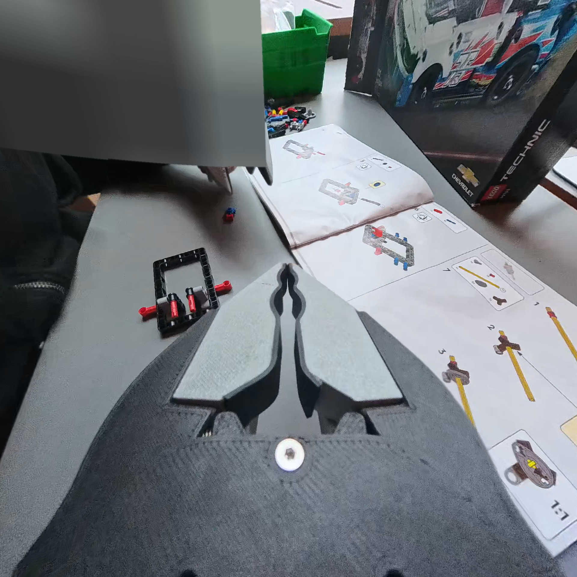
(1) How much farther away does the point at x=105, y=295 sit than the point at x=407, y=353? (Unit: mm)
Solution: 168 millimetres.
(2) The point at x=215, y=332 vs the point at x=146, y=175, which is nearer the lens?
Solution: The point at x=215, y=332.
(3) Checking: how far is the point at x=431, y=107 from my camera right now? (Unit: mm)
Solution: 345 millimetres.
(4) Between the point at x=303, y=277 and the point at x=543, y=293, what's closest to the camera?
Solution: The point at x=303, y=277.
(5) What's the as-the-crow-flies distance from the point at x=105, y=295 to the point at x=215, y=332? (Unit: mm)
Solution: 228 millimetres.
